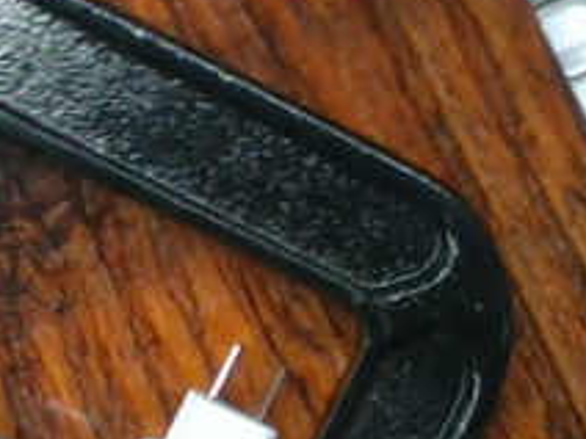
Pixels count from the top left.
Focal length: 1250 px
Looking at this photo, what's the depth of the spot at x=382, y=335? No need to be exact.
Maybe 0.35 m.
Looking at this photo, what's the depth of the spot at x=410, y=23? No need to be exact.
Maybe 0.36 m.
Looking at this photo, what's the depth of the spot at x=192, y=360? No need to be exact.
Maybe 0.36 m.
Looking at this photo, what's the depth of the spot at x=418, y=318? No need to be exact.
Maybe 0.35 m.
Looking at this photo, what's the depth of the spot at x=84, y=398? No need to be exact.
Maybe 0.36 m.
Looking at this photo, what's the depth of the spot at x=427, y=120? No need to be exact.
Maybe 0.36 m.
